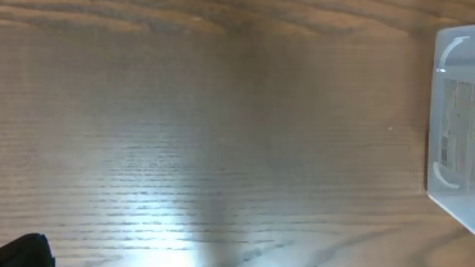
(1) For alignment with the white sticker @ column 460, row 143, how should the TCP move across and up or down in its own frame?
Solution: 14.4 cm right, 11.0 cm down
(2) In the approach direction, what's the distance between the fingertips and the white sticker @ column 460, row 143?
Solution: 22.8 cm
